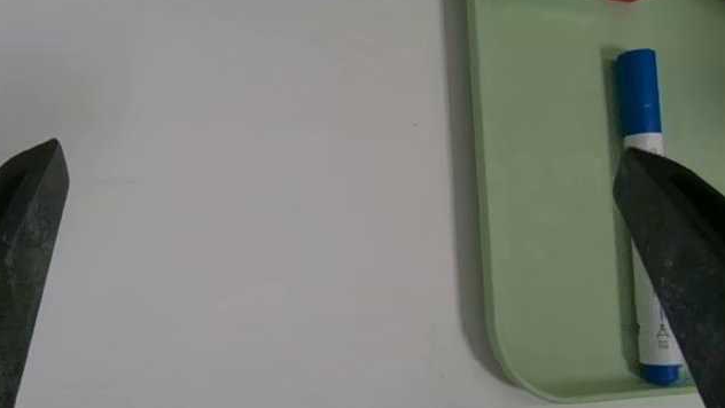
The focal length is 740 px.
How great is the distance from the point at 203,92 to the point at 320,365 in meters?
0.117

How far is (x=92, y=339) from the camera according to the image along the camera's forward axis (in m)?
0.262

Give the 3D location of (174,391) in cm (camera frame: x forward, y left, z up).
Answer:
(27.0, 7.0, -7.0)

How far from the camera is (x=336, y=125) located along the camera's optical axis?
0.304 metres

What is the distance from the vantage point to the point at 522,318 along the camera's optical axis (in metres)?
0.320

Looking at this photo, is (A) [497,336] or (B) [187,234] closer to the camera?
(B) [187,234]

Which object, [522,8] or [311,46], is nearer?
[311,46]

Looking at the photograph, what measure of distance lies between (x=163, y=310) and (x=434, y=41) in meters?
0.161

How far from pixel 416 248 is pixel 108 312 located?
12.6cm

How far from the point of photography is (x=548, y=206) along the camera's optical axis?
33.1cm

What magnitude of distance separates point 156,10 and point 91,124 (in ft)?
0.173

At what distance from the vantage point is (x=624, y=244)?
0.341 meters

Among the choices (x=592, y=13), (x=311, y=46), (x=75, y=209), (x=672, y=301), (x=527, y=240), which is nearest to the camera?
(x=672, y=301)

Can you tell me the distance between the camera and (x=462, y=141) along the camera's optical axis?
32.3cm

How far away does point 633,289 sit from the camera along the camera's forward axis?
0.340m

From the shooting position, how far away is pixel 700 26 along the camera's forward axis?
1.219ft

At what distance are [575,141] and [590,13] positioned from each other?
0.062m

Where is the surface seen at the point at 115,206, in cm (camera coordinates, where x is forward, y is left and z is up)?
(27.0, 9.3, -0.1)

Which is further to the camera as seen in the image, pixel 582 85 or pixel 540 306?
pixel 582 85

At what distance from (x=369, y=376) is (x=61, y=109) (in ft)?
0.519

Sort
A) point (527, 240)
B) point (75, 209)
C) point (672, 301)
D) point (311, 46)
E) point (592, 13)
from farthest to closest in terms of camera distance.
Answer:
point (592, 13), point (527, 240), point (311, 46), point (75, 209), point (672, 301)

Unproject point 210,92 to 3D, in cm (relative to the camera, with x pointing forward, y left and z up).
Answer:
(28.8, 6.0, 4.4)

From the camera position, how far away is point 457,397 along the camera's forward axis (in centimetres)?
30.8
